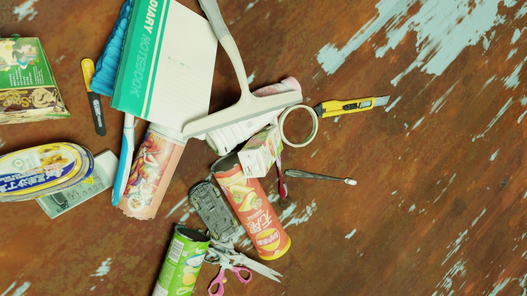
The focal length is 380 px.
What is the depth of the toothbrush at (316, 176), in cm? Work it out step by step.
Edge pixels: (283, 172), (356, 182)
Physical size across the line of sight: about 15.7 cm
Size in pixels = sqrt((356 - 283)^2 + (182 - 172)^2) = 74 px
Depth = focal length * physical size / size in pixels = 380 * 15.7 / 74 = 80.6 cm
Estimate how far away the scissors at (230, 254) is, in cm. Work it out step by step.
Edge pixels: (209, 254), (281, 274)
Physical size across the line of sight: about 14.4 cm
Size in pixels = sqrt((281 - 209)^2 + (274 - 254)^2) = 75 px
Depth = focal length * physical size / size in pixels = 380 * 14.4 / 75 = 73.0 cm
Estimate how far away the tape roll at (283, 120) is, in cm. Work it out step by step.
Edge pixels: (298, 104), (298, 147)
Physical size across the line of sight: about 8.7 cm
Size in pixels = 147 - 104 = 43 px
Depth = focal length * physical size / size in pixels = 380 * 8.7 / 43 = 76.9 cm
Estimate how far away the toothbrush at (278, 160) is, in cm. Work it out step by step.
Edge pixels: (273, 118), (284, 199)
Physical size across the line of sight: about 16.2 cm
Size in pixels = sqrt((284 - 273)^2 + (199 - 118)^2) = 82 px
Depth = focal length * physical size / size in pixels = 380 * 16.2 / 82 = 75.1 cm
